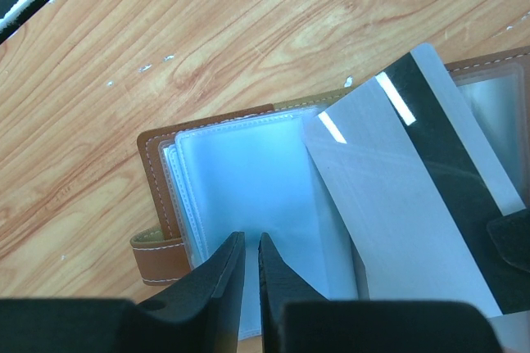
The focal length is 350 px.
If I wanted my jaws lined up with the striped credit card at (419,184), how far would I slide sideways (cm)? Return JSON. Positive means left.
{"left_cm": -5.7}
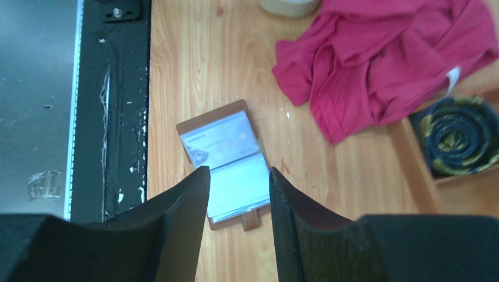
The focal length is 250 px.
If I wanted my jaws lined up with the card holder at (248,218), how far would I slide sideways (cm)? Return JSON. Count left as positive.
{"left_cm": -0.8}
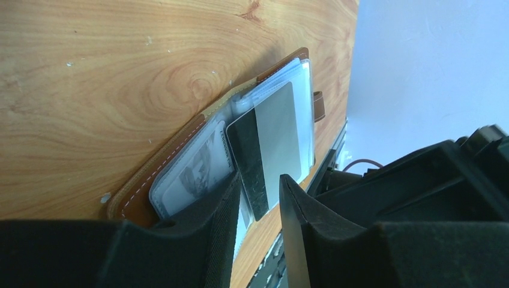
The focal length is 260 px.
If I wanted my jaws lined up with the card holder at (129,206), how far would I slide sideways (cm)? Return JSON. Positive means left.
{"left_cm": 4.3}
